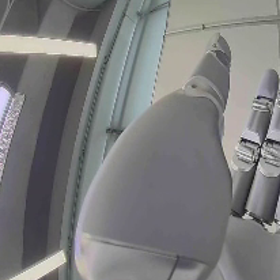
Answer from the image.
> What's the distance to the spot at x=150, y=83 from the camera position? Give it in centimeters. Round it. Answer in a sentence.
The distance between the lens and the spot at x=150, y=83 is 192 cm.
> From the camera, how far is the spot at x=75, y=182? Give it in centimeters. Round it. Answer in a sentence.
The distance between the lens and the spot at x=75, y=182 is 197 cm.
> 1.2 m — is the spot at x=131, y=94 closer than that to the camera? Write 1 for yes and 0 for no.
0
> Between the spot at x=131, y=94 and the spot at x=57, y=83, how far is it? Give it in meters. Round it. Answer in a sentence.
The spot at x=57, y=83 and the spot at x=131, y=94 sit about 0.83 m from each other.
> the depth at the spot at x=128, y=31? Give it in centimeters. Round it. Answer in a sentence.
In camera coordinates, the spot at x=128, y=31 has a depth of 217 cm.
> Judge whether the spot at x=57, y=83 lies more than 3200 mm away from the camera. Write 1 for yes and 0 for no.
0
